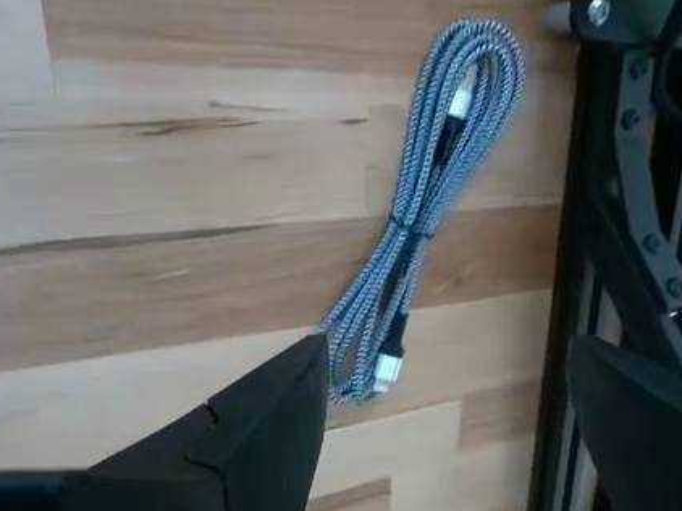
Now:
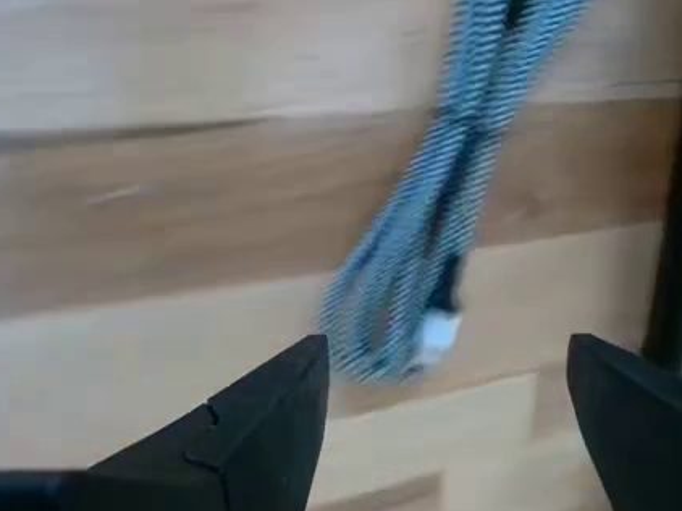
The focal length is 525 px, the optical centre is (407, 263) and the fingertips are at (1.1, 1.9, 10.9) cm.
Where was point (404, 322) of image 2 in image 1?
[367, 360]
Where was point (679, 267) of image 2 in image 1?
[563, 321]
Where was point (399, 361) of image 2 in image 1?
[361, 389]
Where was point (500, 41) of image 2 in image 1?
[431, 175]
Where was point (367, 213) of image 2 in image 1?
[341, 286]
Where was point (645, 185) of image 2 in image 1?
[538, 263]
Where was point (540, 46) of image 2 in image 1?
[457, 177]
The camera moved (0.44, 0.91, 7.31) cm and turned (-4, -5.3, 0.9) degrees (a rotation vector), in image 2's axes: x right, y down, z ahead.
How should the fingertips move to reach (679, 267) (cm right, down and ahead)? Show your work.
Match in image 1: (563, 321)
Lens distortion: small
With the camera's turn undone = (563, 321) rotated by (4, 5.3, -0.9) degrees = (617, 282)
Disparity in x = 617 − 679 = -62 px
Pixels from centre = 617 − 407 = 210 px
Depth = (focal length × move right − pixels from centre × move ahead) ÷ disparity = (525 × 0.44 − 210 × 7.31) ÷ (-62) = (231 − 1535.1) ÷ (-62) = -1304.1 ÷ (-62) = 21.0 cm
Right of the camera = (x − centre x) × depth ÷ focal length = (679 − 407) × 21.0 ÷ 525 = 10.9 cm
Down from the camera = (y − centre y) × depth ÷ focal length = (267 − 263) × 21.0 ÷ 525 = 0.2 cm
Offset = (right, down, depth) − fingertips = (10.9, 0.2, 21.0) − (1.1, 1.9, 10.9) = (9.8, -1.7, 10.1) cm
Between the fingers? no
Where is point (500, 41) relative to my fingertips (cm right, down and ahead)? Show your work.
Match in image 1: (431, 175)
Lens distortion: small
With the camera's turn undone = (431, 175) rotated by (4, 5.3, -0.9) degrees = (479, 135)
Disparity in y = 135 − 41 = 94 px
Pixels from centre = 135 − 263 = -128 px
Depth = (focal length × move down − pixels from centre × move ahead) ÷ disparity = (525 × 0.91 − (-128) × 7.31) ÷ 94 = (477.75 − (-935.68)) ÷ 94 = 1413.43 ÷ 94 = 15.0 cm
Right of the camera = (x − centre x) × depth ÷ focal length = (500 − 407) × 15.0 ÷ 525 = 2.7 cm
Down from the camera = (y − centre y) × depth ÷ focal length = (41 − 263) × 15.0 ÷ 525 = -6.3 cm
Offset = (right, down, depth) − fingertips = (2.7, -6.3, 15.0) − (1.1, 1.9, 10.9) = (1.6, -8.2, 4.1) cm
Between the fingers? no
